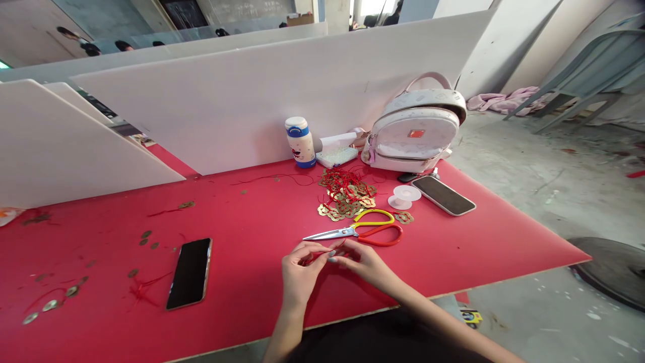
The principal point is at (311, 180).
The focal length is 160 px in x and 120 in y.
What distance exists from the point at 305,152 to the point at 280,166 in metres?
0.154

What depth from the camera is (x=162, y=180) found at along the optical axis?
1.973 ft

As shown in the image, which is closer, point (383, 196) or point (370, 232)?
point (370, 232)

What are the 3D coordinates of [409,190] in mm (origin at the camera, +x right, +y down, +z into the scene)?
(242, 32, 394)

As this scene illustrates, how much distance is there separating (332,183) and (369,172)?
5.38 inches

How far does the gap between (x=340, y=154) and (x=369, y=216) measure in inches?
11.18

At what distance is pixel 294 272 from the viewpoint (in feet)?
0.875

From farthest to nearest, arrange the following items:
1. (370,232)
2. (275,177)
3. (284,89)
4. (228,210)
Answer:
(275,177) > (228,210) > (284,89) > (370,232)

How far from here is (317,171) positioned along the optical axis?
56.9cm

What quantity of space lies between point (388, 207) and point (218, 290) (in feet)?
1.620

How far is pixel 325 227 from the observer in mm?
414

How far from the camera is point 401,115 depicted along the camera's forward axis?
0.366 m

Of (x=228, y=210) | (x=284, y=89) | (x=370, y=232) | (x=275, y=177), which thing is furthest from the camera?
(x=275, y=177)

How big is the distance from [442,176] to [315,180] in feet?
1.289

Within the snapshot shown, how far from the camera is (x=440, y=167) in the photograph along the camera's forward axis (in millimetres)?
521

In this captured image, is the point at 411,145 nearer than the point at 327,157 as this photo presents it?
Yes

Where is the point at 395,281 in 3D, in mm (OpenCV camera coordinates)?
(136, 215, 258)

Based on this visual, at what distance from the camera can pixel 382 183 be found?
19.63 inches

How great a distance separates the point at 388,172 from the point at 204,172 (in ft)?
2.232

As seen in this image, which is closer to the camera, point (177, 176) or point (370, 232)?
point (370, 232)

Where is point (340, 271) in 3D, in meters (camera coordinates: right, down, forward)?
(0.059, 0.254, 0.335)

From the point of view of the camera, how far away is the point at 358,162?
57.7 centimetres

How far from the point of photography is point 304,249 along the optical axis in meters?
0.290
